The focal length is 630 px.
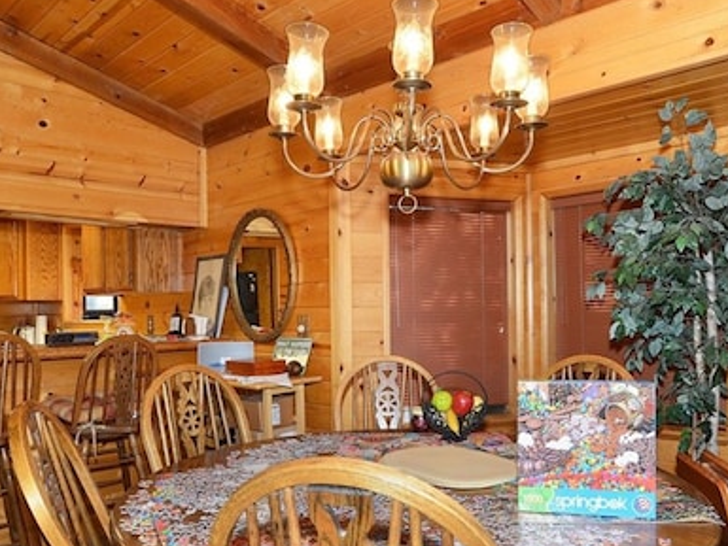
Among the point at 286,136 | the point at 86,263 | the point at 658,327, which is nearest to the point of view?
the point at 286,136

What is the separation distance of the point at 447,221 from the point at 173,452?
233cm

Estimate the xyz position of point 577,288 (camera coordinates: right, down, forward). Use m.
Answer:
(1.30, 0.10, 3.80)

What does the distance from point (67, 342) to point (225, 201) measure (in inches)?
54.4

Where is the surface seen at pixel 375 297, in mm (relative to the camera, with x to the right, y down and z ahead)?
(68, 149, 3667)

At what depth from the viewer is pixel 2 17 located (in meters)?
3.71

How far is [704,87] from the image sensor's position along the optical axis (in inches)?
101

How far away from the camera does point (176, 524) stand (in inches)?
54.0

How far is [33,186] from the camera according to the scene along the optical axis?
3884 mm

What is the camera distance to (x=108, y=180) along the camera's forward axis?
419 cm

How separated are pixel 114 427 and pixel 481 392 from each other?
2091 mm

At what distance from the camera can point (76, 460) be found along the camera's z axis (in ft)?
4.56

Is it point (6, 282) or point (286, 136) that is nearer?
point (286, 136)

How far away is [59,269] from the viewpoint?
577cm

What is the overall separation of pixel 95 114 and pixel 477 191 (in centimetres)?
252

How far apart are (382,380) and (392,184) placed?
910 mm

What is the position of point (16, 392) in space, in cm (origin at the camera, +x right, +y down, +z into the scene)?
(-164, 57, 297)

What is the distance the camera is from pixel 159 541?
1283 mm

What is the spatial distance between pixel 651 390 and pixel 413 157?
126cm

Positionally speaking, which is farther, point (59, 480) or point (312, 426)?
point (312, 426)

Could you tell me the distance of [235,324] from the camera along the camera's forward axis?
4.24 metres

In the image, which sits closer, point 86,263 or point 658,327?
point 658,327

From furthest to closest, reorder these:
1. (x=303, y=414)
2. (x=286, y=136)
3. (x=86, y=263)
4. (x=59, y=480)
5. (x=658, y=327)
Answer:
(x=86, y=263), (x=303, y=414), (x=658, y=327), (x=286, y=136), (x=59, y=480)
